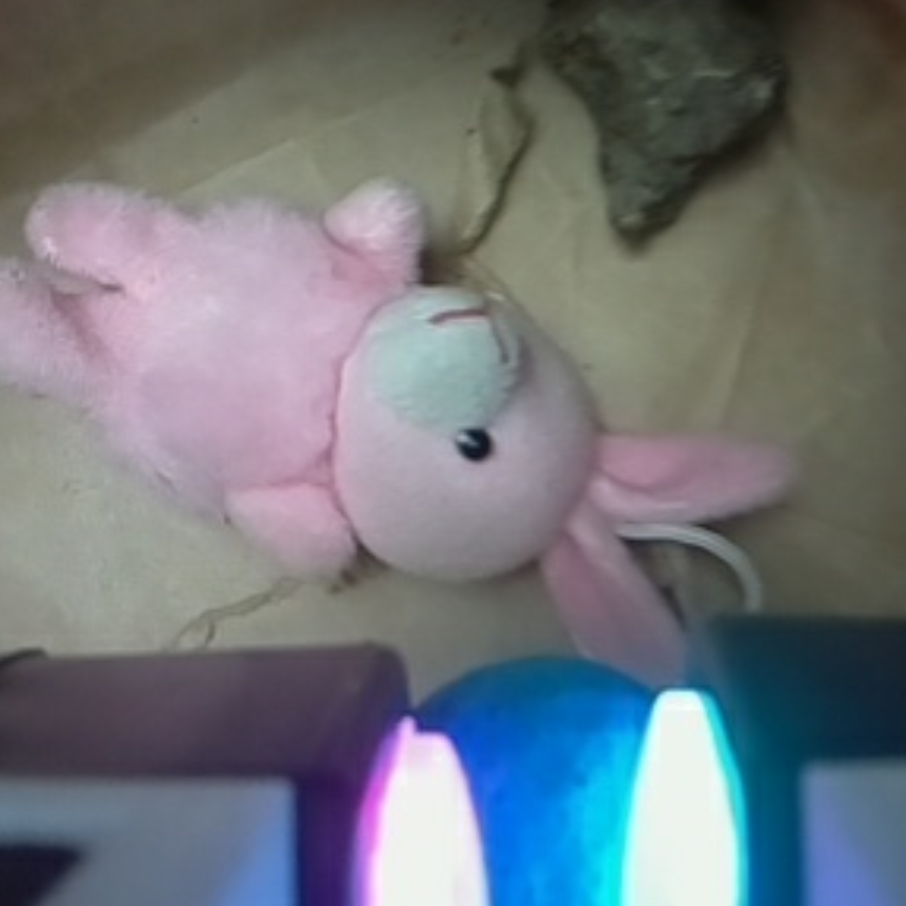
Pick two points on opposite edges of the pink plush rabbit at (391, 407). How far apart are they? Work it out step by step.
True size ≈ 9.1 cm
Edge pixels: (58, 189), (647, 575)
Size in pixels = sqrt((647 - 58)^2 + (575 - 189)^2) = 704 px
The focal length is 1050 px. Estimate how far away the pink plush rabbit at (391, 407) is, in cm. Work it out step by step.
Depth = focal length * true size / size in pixels = 1050 * 9.1 / 704 = 13.6 cm
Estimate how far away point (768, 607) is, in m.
0.16
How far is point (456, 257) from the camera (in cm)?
15.8
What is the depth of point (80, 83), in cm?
15.1
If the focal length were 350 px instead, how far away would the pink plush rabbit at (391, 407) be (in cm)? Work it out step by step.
Depth = focal length * true size / size in pixels = 350 * 9.1 / 704 = 4.5 cm
